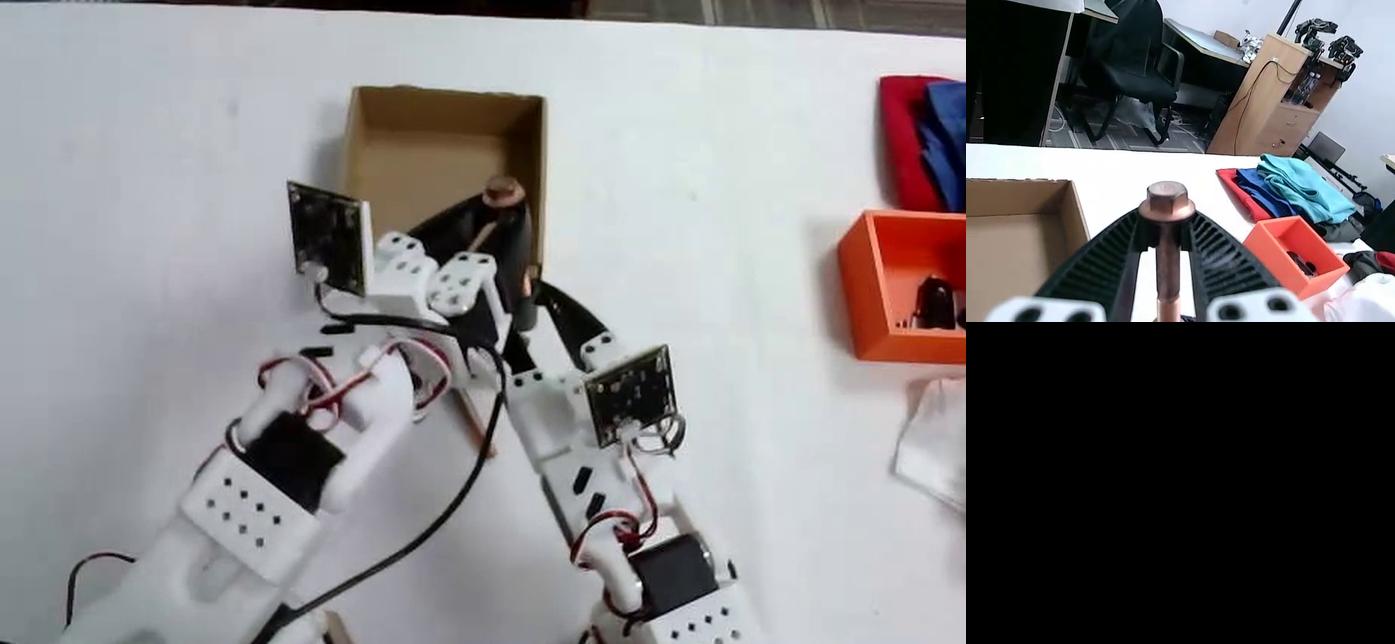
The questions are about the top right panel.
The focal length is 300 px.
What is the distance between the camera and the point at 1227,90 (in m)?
2.293

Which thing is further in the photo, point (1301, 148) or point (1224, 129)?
point (1301, 148)

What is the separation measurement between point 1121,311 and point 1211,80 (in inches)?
86.58

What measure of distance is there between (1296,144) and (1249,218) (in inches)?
69.53

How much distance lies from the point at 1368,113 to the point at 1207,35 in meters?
1.348

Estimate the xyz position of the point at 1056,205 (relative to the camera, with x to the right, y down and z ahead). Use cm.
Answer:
(-14.2, 5.1, 34.7)

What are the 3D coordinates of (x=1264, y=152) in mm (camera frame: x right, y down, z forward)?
(550, -53, 1981)

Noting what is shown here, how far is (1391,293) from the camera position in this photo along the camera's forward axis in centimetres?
39.4

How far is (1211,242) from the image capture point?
101mm

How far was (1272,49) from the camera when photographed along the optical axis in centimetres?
172.9

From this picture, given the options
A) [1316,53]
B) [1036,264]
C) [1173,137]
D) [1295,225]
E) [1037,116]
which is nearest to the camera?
[1036,264]

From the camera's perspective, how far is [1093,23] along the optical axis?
1.499m

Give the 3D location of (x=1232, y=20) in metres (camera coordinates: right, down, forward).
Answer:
(0.372, -1.006, 2.180)

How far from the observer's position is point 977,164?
36.9 cm

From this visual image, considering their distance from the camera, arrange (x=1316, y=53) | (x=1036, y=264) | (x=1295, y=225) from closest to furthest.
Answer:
(x=1036, y=264)
(x=1295, y=225)
(x=1316, y=53)

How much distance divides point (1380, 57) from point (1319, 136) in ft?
2.359

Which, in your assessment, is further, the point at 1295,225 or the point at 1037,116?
the point at 1037,116

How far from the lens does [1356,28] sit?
7.677 ft

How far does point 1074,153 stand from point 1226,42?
1.916 meters

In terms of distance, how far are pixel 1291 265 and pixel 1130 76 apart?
1.488 m

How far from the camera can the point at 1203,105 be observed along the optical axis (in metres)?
2.427

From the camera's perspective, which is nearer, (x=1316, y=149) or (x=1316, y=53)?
(x=1316, y=53)

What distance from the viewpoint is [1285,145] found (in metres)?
2.058
